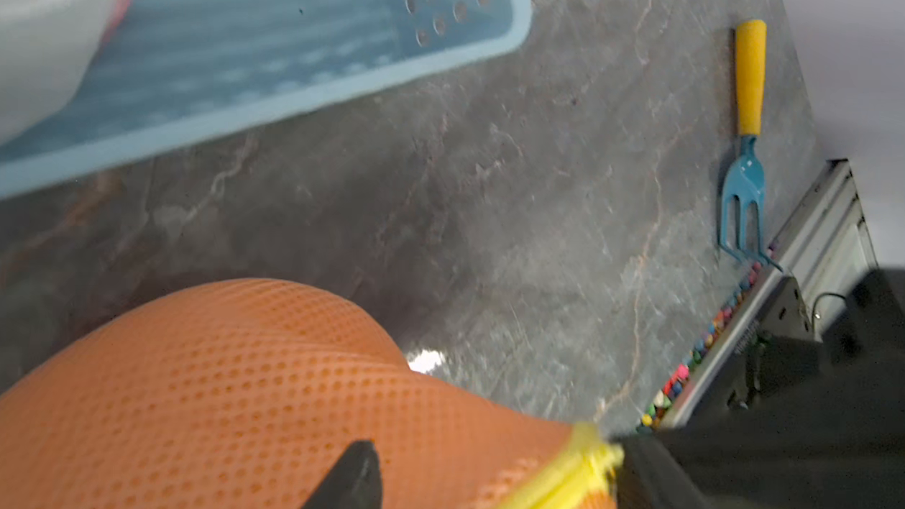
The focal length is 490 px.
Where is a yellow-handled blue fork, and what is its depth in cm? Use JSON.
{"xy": [747, 109], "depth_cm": 43.6}
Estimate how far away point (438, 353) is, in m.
0.248
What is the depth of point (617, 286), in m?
0.332
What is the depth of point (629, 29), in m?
0.361
